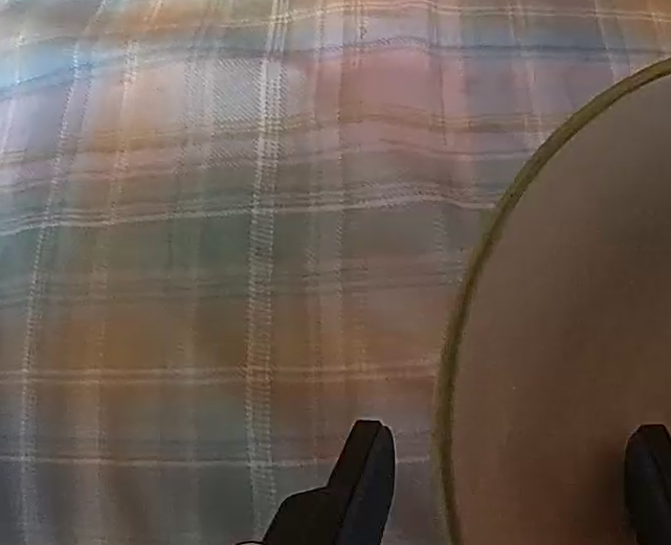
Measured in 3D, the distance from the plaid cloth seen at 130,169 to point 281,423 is 9.4 cm.
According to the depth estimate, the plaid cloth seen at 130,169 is 19.8 cm from the camera.
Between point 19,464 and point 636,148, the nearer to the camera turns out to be point 636,148.
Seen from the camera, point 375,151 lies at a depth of 19.1 cm.
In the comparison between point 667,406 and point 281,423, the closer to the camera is point 667,406.
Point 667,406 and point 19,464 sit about 17.5 cm from each other.
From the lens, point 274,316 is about 17.6 cm away.
